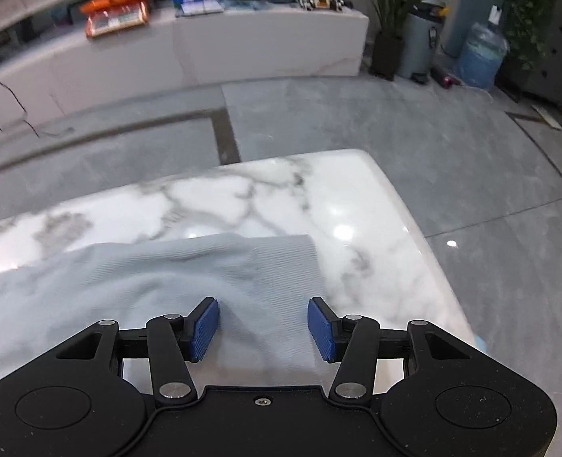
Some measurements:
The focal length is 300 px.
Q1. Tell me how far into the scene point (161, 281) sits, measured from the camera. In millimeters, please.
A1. Depth: 138 millimeters.

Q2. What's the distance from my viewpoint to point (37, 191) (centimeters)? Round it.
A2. It's 71 centimeters away.

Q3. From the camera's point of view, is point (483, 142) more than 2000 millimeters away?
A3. no

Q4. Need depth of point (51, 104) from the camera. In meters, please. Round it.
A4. It's about 0.86 meters away.

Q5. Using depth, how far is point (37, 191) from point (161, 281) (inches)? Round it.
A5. 36 inches or so.

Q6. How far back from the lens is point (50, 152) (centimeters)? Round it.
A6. Approximately 81 centimeters.

